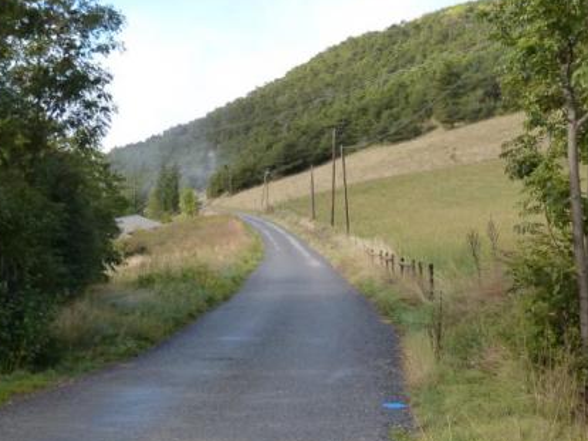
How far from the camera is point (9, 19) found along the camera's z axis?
41.1 feet

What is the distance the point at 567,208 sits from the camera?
379 inches

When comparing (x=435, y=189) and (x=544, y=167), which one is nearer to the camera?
(x=544, y=167)

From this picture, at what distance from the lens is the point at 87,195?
19.1m

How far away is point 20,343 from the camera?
40.5 feet

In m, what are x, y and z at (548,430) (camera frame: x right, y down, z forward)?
(2.24, 1.84, 6.83)

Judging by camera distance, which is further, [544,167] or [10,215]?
[10,215]

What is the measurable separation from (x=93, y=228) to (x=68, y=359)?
7271 mm

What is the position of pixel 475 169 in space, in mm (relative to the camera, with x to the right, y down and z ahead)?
(15662, -4419, 66286)

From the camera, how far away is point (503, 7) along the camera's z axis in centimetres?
896

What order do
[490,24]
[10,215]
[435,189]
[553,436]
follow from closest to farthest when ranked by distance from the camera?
[553,436] → [490,24] → [10,215] → [435,189]

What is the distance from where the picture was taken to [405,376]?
10.8 metres

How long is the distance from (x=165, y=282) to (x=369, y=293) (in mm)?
7021

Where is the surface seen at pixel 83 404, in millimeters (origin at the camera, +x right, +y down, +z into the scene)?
(-2603, 2260, 9526)

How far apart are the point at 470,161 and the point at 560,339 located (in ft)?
209

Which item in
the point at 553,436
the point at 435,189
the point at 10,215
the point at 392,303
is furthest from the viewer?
the point at 435,189

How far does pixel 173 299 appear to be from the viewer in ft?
65.1

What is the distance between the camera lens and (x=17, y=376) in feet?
37.1

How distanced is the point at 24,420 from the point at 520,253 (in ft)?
22.9

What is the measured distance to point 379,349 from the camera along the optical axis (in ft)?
43.4

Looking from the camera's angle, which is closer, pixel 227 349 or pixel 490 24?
pixel 490 24

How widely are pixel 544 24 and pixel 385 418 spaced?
4.65 m

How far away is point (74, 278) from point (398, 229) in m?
22.8
